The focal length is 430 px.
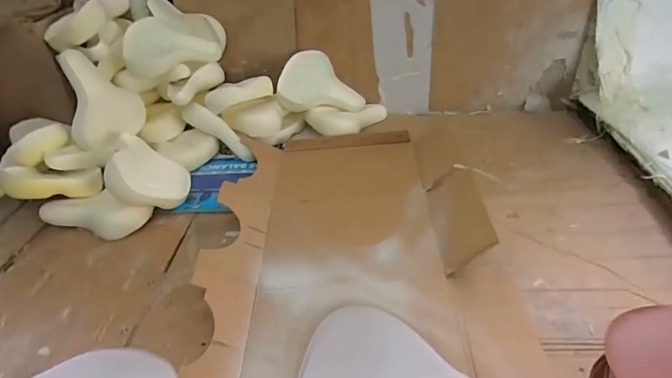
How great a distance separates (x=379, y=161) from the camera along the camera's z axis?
1.07m

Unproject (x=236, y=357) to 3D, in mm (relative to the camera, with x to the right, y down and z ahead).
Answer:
(-164, 277, 700)

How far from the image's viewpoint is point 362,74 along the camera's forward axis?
129.6 cm

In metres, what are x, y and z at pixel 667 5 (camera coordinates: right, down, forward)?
(0.821, -0.454, 1.056)

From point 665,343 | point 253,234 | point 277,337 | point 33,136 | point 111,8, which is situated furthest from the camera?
point 111,8

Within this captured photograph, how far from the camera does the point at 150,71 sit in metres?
1.11

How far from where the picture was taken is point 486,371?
64.4 centimetres

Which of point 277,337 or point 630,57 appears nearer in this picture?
point 277,337

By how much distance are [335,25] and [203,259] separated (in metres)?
0.79

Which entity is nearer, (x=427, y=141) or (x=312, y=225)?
(x=312, y=225)

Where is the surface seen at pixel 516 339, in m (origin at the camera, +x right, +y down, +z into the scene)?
(0.289, 0.241, 0.683)

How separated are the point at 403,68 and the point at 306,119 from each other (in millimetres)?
326

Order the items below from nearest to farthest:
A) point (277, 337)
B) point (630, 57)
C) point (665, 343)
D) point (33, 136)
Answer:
point (665, 343), point (277, 337), point (33, 136), point (630, 57)

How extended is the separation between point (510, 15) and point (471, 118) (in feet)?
0.96

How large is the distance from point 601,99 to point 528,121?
0.598 feet

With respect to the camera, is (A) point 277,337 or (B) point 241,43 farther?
(B) point 241,43

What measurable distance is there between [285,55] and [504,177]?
2.463ft

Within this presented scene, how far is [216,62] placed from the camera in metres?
1.22

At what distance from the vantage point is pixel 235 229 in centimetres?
93.9

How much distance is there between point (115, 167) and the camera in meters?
0.92

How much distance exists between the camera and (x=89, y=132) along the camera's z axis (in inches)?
41.11

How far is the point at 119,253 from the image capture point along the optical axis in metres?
0.93

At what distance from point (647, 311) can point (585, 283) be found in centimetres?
19.6
